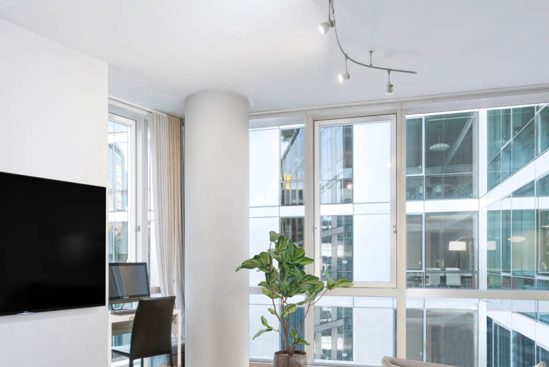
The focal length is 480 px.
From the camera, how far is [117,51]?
3.61 metres

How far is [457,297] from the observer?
14.8 feet

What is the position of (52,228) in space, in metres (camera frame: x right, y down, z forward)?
(-1.50, 0.32, 3.22)

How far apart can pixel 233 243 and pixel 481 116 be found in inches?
104

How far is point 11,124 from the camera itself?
311 cm

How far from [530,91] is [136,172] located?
146 inches

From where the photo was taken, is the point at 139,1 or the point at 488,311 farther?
the point at 488,311

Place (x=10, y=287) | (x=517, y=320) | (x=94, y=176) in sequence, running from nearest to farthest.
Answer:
(x=10, y=287)
(x=94, y=176)
(x=517, y=320)

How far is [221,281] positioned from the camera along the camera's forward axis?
14.3 feet

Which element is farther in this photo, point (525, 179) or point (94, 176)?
point (525, 179)

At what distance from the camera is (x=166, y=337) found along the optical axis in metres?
3.80

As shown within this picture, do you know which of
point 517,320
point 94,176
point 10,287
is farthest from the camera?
point 517,320

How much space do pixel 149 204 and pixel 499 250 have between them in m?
3.40

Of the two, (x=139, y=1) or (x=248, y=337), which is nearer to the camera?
(x=139, y=1)

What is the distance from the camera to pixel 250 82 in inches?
171

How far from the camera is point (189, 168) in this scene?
456 centimetres

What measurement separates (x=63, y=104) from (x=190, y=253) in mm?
1707

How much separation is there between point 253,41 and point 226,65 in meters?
0.51

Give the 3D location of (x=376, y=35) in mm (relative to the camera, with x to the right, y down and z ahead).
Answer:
(687, -970, 3422)

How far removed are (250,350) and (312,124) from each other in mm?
2475

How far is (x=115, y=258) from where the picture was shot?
14.6 ft

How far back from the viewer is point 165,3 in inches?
116

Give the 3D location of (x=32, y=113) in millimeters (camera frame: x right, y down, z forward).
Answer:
(-1599, -440, 3238)
